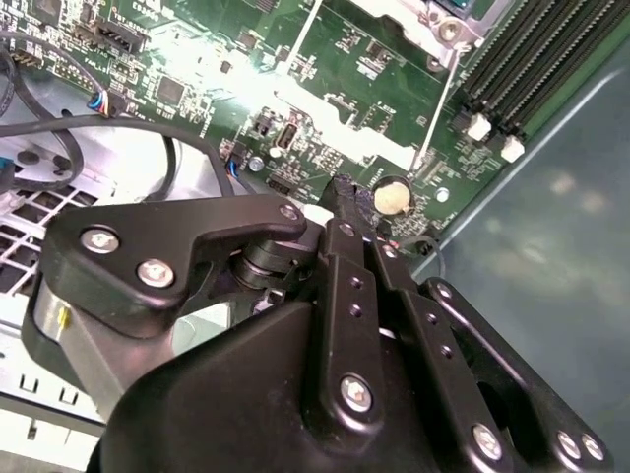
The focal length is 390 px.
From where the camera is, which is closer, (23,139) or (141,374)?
(141,374)

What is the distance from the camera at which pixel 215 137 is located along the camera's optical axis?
0.20 meters

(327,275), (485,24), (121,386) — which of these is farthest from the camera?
(485,24)

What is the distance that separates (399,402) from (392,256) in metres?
0.06

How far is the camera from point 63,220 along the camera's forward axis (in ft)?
0.23

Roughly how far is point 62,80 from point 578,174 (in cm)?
23.6

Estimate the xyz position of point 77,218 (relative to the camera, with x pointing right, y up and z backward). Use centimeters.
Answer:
(-4.4, 0.3, -7.3)

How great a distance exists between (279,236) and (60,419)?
183mm

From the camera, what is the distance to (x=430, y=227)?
224 mm

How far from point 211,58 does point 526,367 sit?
0.560 feet

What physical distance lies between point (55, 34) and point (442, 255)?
21.4cm

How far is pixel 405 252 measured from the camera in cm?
23.5

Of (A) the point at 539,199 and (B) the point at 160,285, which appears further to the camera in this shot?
(A) the point at 539,199

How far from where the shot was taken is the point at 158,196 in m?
0.23

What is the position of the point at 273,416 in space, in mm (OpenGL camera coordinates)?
(-6, -28, -60)

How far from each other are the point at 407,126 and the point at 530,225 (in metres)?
0.07

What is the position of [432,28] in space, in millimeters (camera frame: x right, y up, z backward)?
(49, 85, -160)

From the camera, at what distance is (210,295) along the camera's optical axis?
101 millimetres

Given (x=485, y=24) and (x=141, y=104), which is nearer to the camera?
(x=485, y=24)

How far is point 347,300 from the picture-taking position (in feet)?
0.28

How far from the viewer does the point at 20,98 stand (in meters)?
0.18

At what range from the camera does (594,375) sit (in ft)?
0.39

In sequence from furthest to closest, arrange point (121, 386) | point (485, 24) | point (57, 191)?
point (57, 191) → point (485, 24) → point (121, 386)
